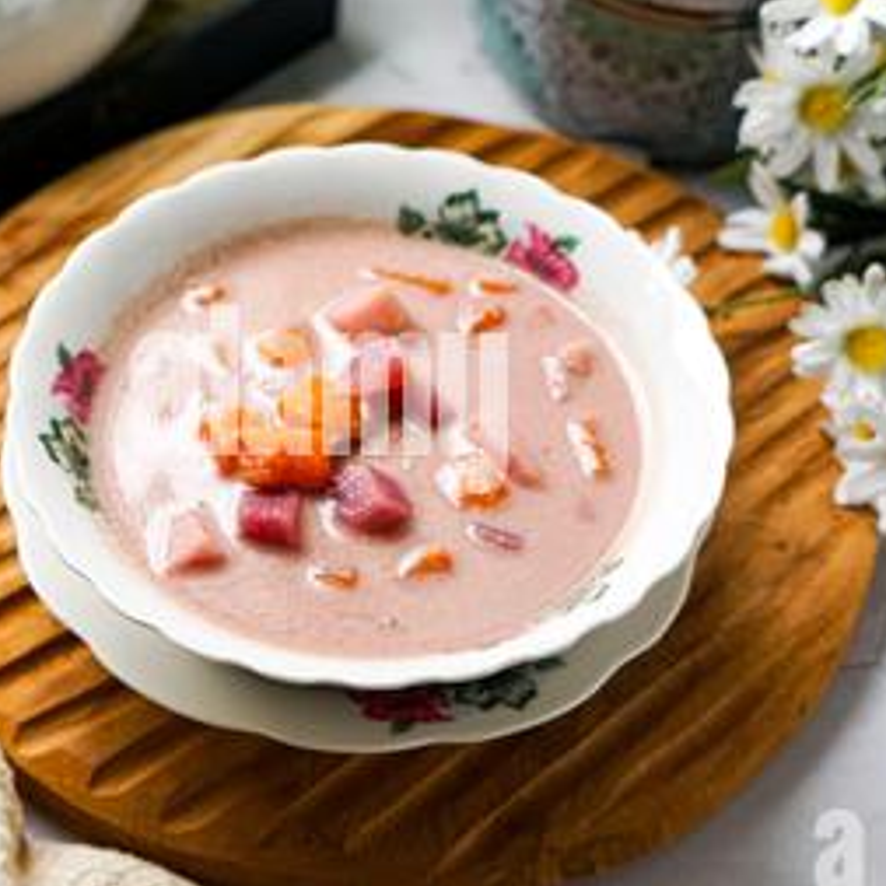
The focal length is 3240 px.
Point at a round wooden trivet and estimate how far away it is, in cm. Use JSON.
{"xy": [365, 800], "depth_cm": 71.2}
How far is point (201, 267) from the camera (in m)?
0.760
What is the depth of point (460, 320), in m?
0.754
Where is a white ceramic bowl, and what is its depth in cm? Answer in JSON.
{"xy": [379, 194], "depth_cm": 76.8}
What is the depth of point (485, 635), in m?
0.699
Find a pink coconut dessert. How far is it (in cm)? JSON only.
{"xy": [365, 443], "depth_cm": 72.8}
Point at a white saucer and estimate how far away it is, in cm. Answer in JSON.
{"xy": [330, 702], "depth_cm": 70.2}
